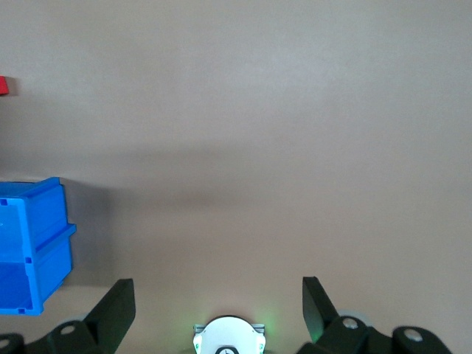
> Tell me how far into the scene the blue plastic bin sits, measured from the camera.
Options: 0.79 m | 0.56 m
0.56 m
